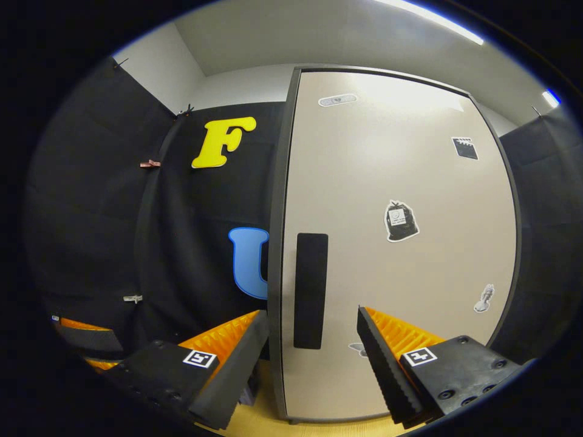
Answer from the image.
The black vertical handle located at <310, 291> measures 3.5 centimeters across.
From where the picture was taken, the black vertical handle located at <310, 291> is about 19.9 centimeters away.
